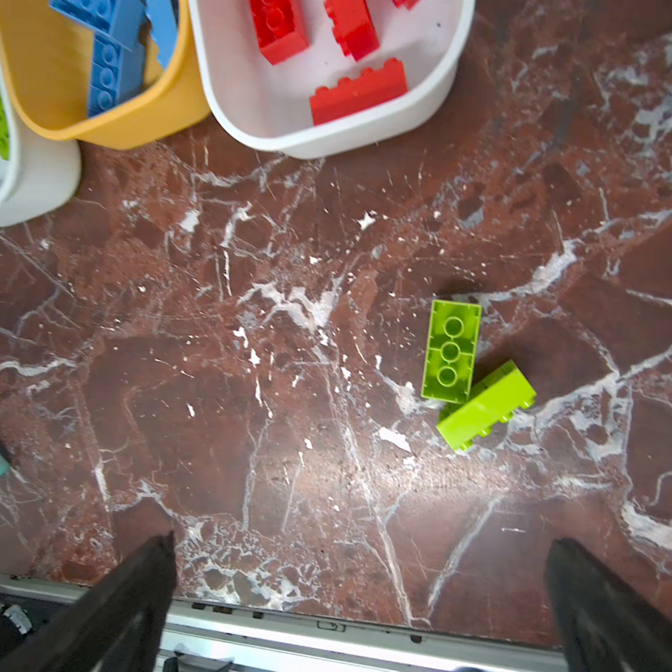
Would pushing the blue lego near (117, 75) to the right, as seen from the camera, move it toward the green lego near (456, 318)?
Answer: yes
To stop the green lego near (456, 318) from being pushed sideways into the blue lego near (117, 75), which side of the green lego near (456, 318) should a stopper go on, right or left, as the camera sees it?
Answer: left
